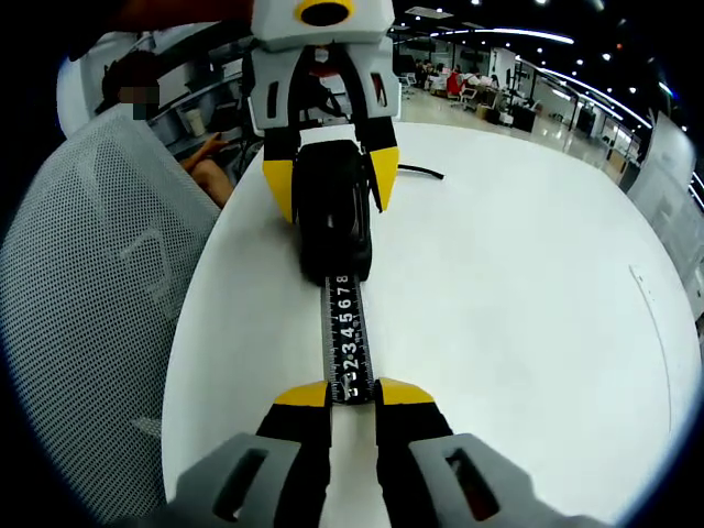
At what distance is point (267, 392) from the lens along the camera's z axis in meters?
0.123

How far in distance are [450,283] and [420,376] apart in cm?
7.6

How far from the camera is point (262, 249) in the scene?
0.656 feet

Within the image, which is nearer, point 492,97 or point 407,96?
point 492,97

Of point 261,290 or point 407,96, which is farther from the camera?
point 407,96

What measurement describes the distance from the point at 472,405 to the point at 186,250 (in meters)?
0.294

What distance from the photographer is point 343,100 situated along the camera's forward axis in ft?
2.734

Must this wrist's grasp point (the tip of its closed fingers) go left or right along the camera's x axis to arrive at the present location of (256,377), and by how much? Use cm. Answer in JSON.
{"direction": "left", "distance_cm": 6.7}

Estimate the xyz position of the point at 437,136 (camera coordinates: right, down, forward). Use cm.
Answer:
(15.9, -26.3, 37.5)

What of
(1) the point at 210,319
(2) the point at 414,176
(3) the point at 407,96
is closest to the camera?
(1) the point at 210,319

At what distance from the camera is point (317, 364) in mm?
134

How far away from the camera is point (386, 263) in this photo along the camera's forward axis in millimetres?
183

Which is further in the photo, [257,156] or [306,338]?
[257,156]

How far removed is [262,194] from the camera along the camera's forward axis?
0.261m

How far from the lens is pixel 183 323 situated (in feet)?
0.498

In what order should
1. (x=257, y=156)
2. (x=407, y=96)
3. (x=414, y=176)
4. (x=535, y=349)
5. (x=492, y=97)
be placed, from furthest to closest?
1. (x=407, y=96)
2. (x=492, y=97)
3. (x=257, y=156)
4. (x=414, y=176)
5. (x=535, y=349)

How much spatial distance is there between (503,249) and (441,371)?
135 mm

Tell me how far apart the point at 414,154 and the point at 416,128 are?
0.160 meters

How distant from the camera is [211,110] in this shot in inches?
32.09

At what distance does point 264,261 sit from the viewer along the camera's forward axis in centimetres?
19.0

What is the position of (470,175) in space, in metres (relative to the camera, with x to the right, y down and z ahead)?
(0.160, -0.136, 0.276)

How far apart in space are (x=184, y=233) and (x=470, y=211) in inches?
12.42

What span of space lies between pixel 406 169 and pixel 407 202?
0.263 feet

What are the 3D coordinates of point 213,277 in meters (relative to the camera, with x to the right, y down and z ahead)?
(-0.127, 0.005, 0.181)

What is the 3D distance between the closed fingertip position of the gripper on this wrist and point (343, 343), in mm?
24

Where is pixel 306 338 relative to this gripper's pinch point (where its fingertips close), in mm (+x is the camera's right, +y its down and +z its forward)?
(-36, -19, 20)

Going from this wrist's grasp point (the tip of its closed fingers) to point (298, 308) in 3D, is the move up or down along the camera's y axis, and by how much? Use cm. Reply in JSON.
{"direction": "up", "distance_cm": 3.6}
